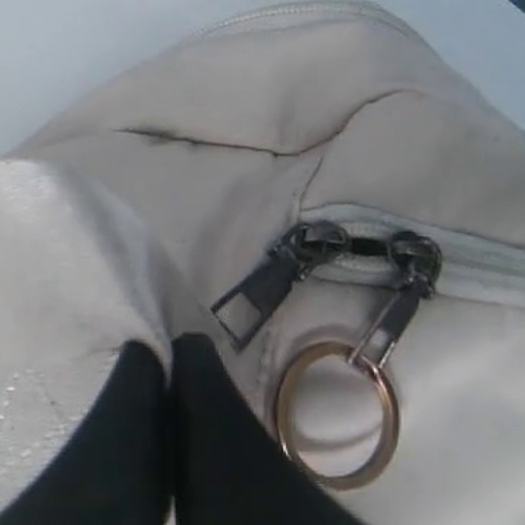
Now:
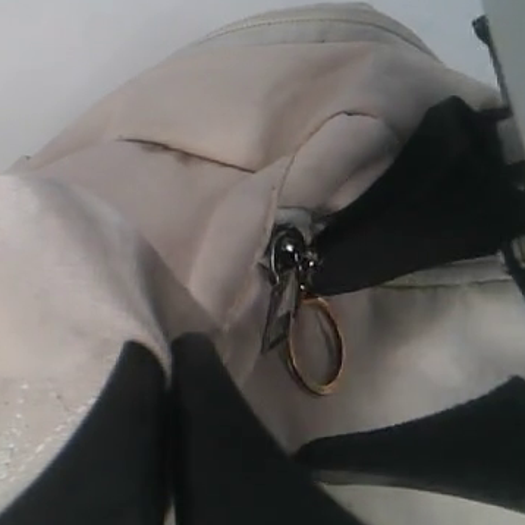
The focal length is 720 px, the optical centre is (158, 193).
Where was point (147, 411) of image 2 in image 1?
on the gripper
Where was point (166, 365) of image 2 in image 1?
on the gripper
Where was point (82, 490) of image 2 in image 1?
on the gripper
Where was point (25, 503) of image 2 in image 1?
on the gripper
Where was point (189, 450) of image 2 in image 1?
on the gripper
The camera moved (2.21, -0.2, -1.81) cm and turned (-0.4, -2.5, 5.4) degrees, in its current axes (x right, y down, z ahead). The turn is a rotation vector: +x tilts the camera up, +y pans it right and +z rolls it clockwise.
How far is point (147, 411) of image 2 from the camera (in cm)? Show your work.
In image 1: it moves with the camera, so can't triangulate
Depth by eye ≈ 9.0 cm
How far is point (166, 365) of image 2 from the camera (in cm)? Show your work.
In image 1: it moves with the camera, so can't triangulate
Depth by eye ≈ 10.2 cm
